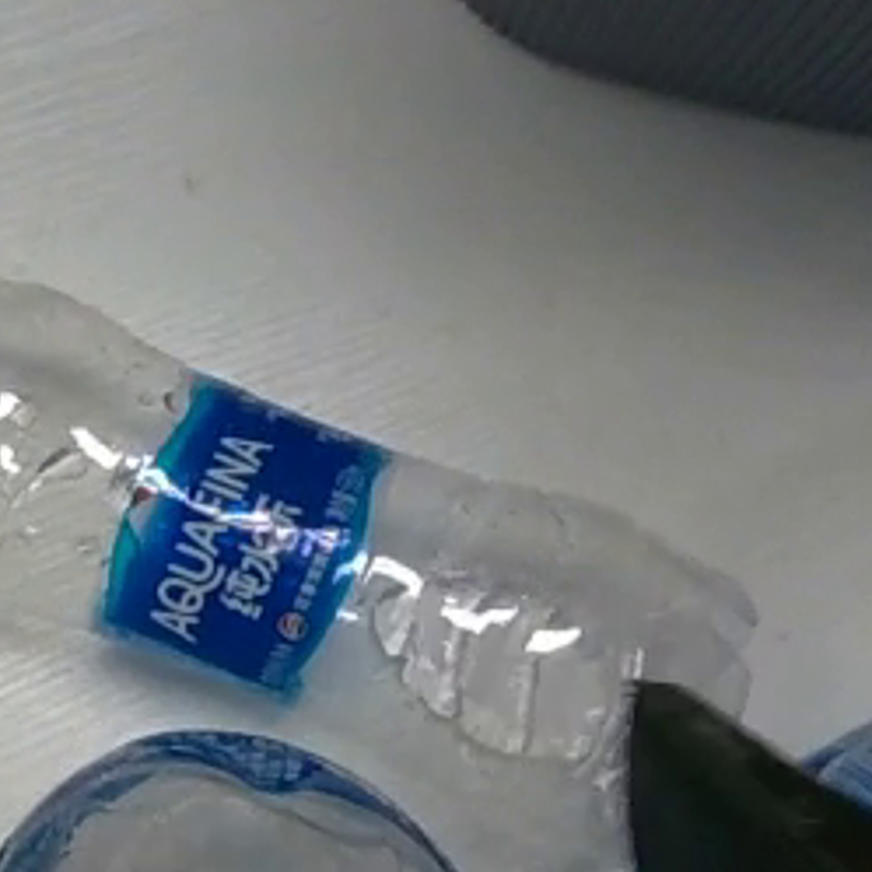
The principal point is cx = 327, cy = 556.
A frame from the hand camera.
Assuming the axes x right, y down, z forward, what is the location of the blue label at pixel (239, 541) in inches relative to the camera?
(-0.6, -0.1, 9.9)
